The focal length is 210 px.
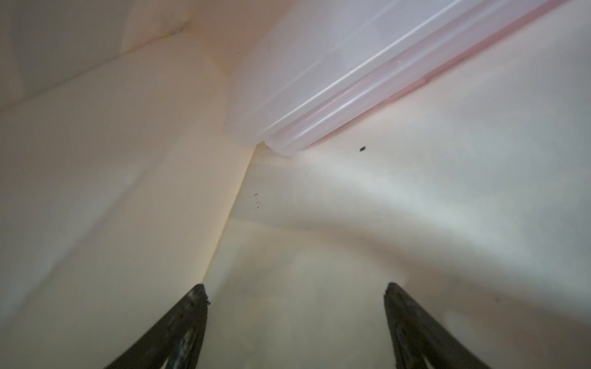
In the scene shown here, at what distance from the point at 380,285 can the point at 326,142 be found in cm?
11.4

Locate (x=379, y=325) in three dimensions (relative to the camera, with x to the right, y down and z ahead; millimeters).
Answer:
(54, 83, 127)

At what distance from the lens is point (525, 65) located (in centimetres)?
10.2

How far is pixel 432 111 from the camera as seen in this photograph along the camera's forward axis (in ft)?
0.42

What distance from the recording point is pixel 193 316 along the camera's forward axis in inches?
3.55

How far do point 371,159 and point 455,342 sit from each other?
0.11m

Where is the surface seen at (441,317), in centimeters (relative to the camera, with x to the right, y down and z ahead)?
(7.9, 6.7, 11.0)

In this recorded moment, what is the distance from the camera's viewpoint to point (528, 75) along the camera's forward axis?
10.0 centimetres

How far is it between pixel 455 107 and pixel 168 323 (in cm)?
16.9

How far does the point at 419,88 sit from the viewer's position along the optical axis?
0.454ft

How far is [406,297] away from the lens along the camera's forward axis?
8.4cm

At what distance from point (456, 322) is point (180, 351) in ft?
0.43

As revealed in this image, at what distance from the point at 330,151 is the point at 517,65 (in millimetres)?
116

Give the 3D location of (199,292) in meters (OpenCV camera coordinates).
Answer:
(-0.045, 0.050, 0.100)

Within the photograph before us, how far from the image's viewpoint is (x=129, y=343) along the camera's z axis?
18.2 centimetres

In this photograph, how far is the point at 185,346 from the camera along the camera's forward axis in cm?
8.4

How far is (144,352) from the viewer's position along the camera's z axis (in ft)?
0.21
